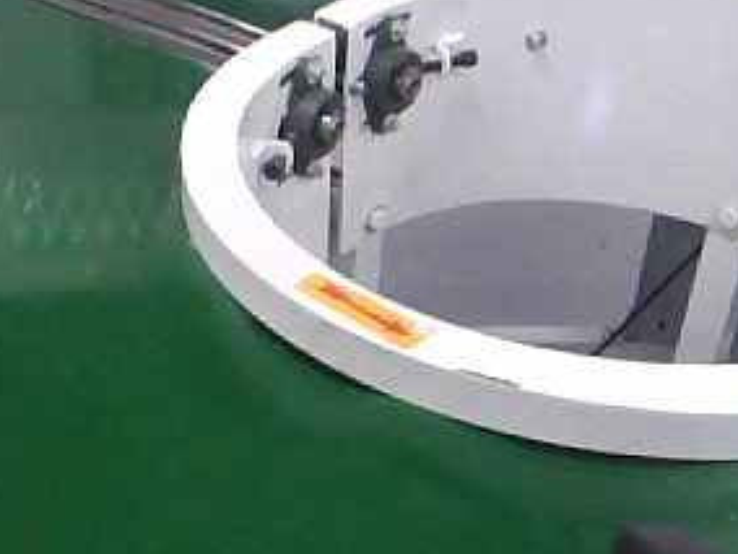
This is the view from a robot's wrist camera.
[request] Can you estimate how far pixel <305, 305> is from pixel <341, 336> (millimetres)?
[reply] 28 mm.
[request] If I'm looking through this camera, how far away is pixel <305, 305> (millimetres)?
[reply] 718 mm.
[request] How far away from the viewer does pixel <663, 170> sit (millimetres)?
[reply] 1213 mm.
[request] distance pixel <637, 63> and pixel <692, 87>
Answer in millimetres.
[reply] 50 mm.
[request] How far away does pixel <692, 87> sit from the point where this was shot (millimetres)?
[reply] 1176 mm.
[request] Depth of pixel <435, 399> from the viewer (millimetres)?
[reply] 695 mm.
